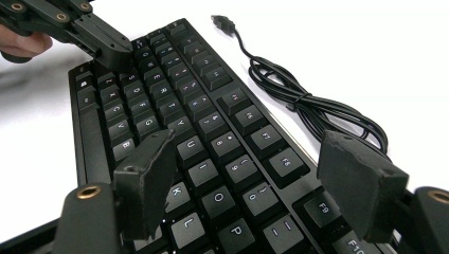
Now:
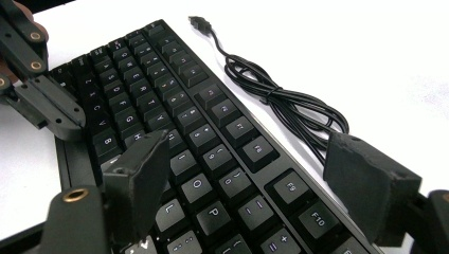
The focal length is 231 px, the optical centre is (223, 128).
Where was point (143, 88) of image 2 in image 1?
[163, 90]
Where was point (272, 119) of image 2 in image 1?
[300, 128]
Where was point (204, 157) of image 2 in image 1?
[227, 168]
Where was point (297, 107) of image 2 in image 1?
[327, 116]
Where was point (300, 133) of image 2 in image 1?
hidden
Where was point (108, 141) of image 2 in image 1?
[126, 145]
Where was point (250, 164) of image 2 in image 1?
[277, 179]
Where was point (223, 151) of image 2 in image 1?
[248, 163]
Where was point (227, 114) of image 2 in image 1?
[252, 122]
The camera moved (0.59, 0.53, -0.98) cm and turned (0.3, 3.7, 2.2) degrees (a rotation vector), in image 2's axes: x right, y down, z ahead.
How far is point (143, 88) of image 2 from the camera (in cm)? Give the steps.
Match in image 1: (163, 90)
Lens distortion: small
Corrected for the turn = (163, 90) rotated by (-0.3, -3.7, -2.2) degrees = (145, 93)
Disparity in y = 93 - 88 = 5 px, too small to triangulate
Estimated depth ~ 18.1 cm
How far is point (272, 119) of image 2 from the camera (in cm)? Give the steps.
Match in image 1: (300, 128)
Lens distortion: small
Corrected for the turn = (300, 128) rotated by (-0.3, -3.7, -2.2) degrees = (284, 127)
Disparity in x = 284 - 272 = 12 px
Pixels from centre = 284 - 223 = 61 px
Depth = (focal length * move right - pixels from centre * move ahead) / disparity = (231 * 0.59 - 61 * (-0.98)) / 12 = (136.29 - (-59.78)) / 12 = 196.07 / 12 = 16.3 cm
